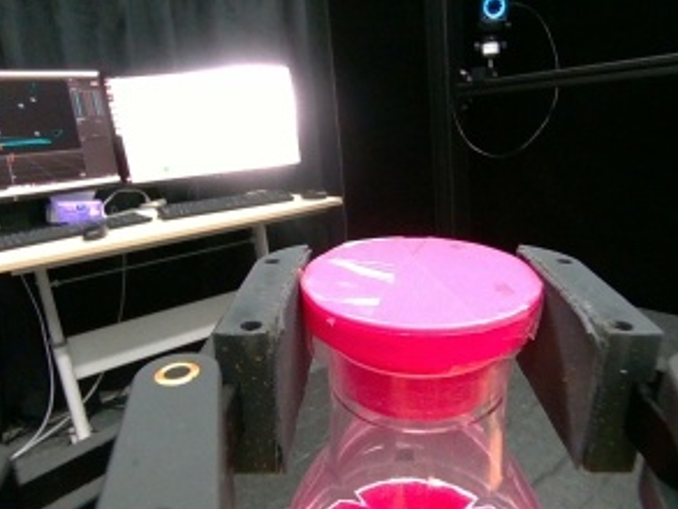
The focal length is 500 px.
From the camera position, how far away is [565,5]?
119.3 centimetres

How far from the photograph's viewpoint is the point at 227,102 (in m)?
1.77

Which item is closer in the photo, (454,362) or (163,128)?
(454,362)

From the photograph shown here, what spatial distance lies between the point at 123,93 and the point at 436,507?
1.80 metres

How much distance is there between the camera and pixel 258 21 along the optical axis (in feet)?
6.62

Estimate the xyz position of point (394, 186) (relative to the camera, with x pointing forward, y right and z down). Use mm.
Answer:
(1493, 167, -203)

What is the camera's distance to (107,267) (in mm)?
1773

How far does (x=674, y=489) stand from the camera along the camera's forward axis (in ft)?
0.21

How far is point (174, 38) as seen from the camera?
74.33 inches

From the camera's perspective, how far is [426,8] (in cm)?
138.4

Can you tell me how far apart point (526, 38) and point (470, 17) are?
0.558 ft

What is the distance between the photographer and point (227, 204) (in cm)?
170.1

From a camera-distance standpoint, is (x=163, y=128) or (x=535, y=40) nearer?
(x=535, y=40)

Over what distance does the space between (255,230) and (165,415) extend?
1.86 meters

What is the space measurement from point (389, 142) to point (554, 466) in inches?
51.38

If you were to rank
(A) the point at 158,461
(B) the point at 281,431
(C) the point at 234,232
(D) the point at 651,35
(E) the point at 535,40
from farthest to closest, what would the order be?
(C) the point at 234,232 → (E) the point at 535,40 → (D) the point at 651,35 → (B) the point at 281,431 → (A) the point at 158,461

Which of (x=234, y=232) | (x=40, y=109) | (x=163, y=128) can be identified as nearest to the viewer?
(x=40, y=109)

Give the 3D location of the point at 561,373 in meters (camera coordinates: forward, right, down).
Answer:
(0.082, 0.037, 0.020)

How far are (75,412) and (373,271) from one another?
1819 millimetres

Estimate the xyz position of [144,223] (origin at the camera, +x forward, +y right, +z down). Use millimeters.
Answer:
(1551, -586, -94)

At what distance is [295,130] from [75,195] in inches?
30.06

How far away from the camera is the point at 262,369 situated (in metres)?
0.07

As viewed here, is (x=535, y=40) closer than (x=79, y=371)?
Yes
